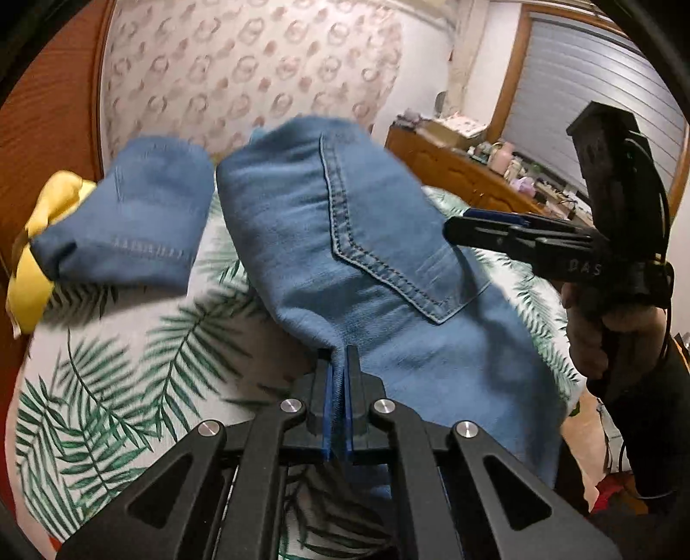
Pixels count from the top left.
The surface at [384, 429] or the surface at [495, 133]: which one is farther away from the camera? the surface at [495, 133]
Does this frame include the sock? no
